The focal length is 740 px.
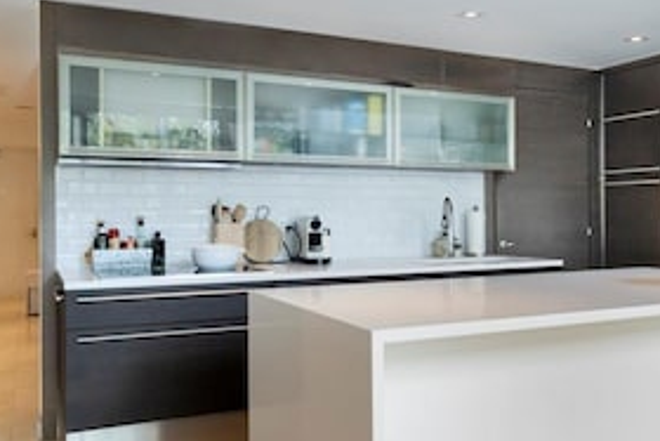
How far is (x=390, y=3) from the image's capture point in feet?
13.2

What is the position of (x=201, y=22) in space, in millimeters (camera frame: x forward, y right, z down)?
(4385, -726, -1147)

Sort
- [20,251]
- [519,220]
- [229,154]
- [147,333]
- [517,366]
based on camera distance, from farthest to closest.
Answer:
[20,251] → [519,220] → [229,154] → [147,333] → [517,366]

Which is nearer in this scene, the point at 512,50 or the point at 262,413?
the point at 262,413

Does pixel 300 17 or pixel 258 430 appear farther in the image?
pixel 300 17

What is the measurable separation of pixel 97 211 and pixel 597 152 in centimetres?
369

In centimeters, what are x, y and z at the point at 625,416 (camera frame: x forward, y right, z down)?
(251, 106, 70)

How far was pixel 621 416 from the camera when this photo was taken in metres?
2.50

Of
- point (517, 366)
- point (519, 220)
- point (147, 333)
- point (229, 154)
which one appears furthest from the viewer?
point (519, 220)

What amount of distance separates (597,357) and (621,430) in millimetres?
294

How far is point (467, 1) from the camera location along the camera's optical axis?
3956mm

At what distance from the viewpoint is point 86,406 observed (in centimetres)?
349

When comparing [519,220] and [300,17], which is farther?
[519,220]

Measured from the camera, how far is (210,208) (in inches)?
182

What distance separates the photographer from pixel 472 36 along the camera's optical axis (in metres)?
4.73

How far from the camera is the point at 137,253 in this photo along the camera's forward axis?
4.01m

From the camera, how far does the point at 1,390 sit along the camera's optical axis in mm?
5379

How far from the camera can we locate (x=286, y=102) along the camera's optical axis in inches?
179

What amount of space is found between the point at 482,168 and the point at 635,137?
4.03ft

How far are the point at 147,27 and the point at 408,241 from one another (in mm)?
2210

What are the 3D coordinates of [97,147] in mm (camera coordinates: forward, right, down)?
(4118, -1230, -392)

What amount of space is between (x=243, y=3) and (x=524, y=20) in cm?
164

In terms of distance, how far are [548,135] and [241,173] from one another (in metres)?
2.37
